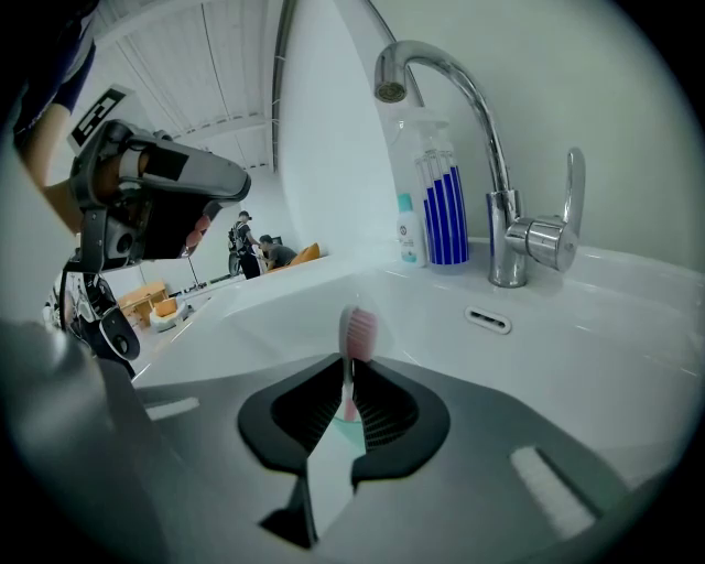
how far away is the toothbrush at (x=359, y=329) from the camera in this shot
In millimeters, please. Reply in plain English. That's 111 mm.
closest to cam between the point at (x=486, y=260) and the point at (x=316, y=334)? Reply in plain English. The point at (x=486, y=260) is nearer.
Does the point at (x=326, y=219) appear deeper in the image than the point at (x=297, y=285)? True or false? True.
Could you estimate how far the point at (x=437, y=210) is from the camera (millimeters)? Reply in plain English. It's about 200 mm away.
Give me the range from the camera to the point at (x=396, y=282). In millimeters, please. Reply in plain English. The depth is 290 mm.
